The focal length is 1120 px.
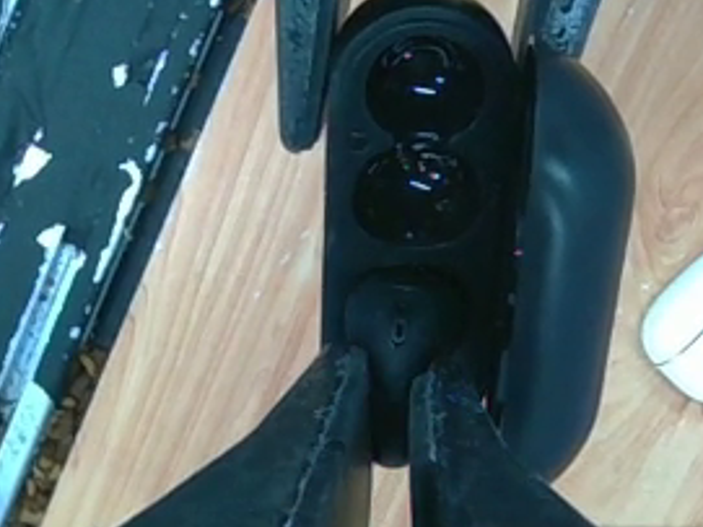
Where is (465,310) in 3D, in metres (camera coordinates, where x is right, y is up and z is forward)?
(0.015, -0.006, 0.148)

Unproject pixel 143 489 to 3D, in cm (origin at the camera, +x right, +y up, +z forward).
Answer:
(-7.5, -8.3, 41.8)

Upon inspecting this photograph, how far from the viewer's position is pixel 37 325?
408 millimetres

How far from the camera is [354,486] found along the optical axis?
132 millimetres

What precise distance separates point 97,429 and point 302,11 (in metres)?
0.305

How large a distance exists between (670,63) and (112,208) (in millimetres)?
201

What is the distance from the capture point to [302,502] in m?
0.095

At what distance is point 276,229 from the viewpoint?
396 millimetres

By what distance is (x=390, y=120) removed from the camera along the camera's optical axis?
0.141 m

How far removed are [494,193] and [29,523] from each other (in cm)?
33.1

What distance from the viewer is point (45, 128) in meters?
0.393

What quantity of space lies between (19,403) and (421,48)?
12.42 inches

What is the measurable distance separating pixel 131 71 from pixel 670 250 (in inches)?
7.85

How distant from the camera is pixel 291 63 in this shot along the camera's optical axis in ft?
0.463

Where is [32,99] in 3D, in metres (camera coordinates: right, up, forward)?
(-0.109, 0.056, 0.390)

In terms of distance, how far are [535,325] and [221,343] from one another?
28.5cm

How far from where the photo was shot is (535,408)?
134 mm

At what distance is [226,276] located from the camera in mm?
400
